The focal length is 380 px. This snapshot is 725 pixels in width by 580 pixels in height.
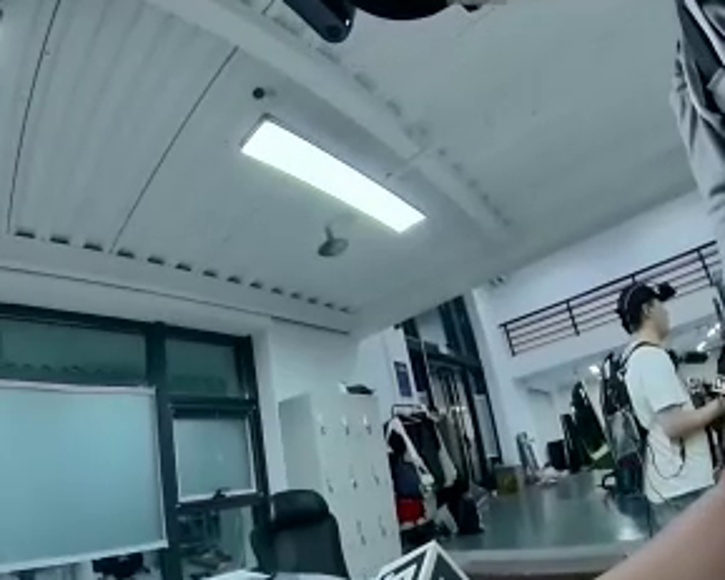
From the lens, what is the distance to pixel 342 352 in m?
4.218

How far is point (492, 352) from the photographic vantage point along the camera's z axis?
567.6 cm

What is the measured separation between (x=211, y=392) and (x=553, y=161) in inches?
131.48

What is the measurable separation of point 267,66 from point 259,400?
2.677 m

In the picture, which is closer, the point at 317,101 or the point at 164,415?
the point at 317,101

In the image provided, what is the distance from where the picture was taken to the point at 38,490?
164.6cm

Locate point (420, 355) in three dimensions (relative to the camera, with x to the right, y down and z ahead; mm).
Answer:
(794, 858, 5135)

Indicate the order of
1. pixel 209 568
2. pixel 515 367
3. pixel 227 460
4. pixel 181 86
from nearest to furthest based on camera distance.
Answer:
pixel 181 86 < pixel 209 568 < pixel 227 460 < pixel 515 367

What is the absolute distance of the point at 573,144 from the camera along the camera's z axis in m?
2.650

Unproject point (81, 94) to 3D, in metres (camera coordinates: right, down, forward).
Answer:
(-1.217, -0.998, 1.434)

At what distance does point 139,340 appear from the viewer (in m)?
2.849

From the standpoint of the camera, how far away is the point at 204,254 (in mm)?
2821

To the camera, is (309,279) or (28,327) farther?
(309,279)

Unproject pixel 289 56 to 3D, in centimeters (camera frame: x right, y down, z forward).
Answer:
(-25.5, -97.3, 149.8)

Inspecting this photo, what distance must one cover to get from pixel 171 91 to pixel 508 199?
8.225 ft

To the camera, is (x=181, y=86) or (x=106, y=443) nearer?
(x=181, y=86)

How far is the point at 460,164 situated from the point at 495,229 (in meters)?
0.727

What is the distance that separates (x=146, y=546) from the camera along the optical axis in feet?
6.600

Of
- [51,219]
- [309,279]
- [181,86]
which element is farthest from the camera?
[309,279]

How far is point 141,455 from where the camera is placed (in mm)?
2348

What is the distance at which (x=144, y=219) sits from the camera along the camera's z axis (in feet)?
7.503

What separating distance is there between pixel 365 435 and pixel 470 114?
2.620 meters

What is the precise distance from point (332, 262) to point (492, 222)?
1.353 m
